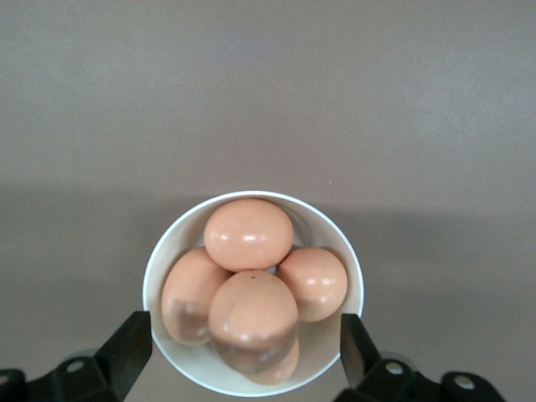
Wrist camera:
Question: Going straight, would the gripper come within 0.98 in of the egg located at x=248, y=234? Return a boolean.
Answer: false

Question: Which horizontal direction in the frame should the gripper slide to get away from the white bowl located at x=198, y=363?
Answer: right

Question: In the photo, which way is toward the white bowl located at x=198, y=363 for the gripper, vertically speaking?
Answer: down

